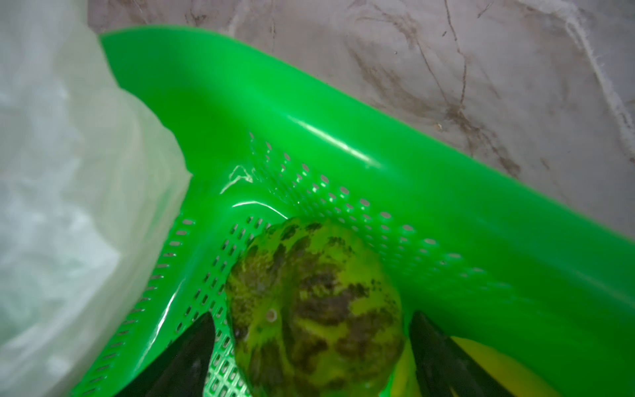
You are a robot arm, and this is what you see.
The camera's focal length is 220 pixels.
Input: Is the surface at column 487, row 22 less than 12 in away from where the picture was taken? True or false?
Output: true
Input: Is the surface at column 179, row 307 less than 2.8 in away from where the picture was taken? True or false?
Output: false
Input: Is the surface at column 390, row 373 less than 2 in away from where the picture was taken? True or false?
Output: false
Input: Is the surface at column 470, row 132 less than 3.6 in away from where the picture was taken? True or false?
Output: false
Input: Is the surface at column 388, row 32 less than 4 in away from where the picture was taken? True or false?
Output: false
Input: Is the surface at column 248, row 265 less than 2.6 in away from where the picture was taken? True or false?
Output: false
